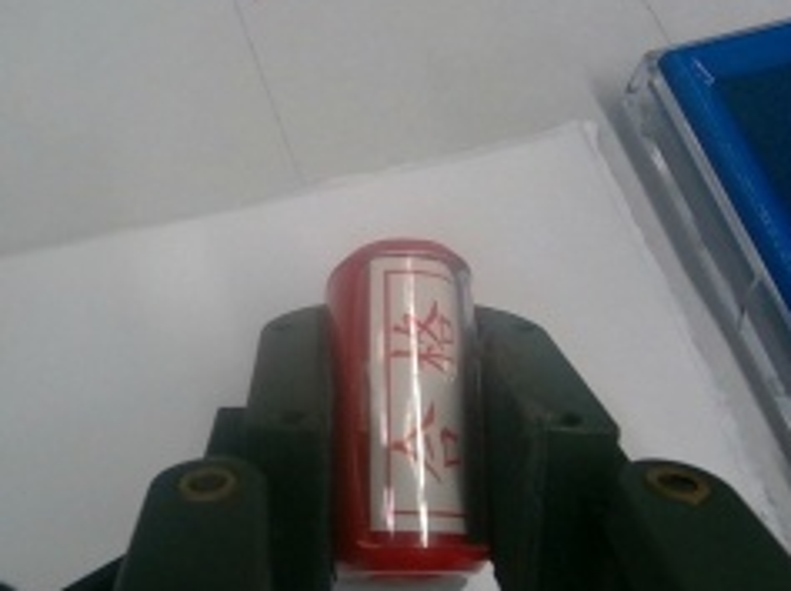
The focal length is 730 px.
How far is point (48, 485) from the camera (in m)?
0.128
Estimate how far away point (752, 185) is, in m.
0.135
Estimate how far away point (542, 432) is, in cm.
7.2
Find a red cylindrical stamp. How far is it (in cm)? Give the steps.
Position in the image: (398, 285)
Edge pixels: (399, 241), (413, 574)
Apparent span = √((413 − 399)² + (574 − 241)²) = 333 px
True span ≈ 4.1 cm
Distance from the camera = focal length × true span ÷ apparent span = 730 × 4.1 ÷ 333 = 9.0 cm
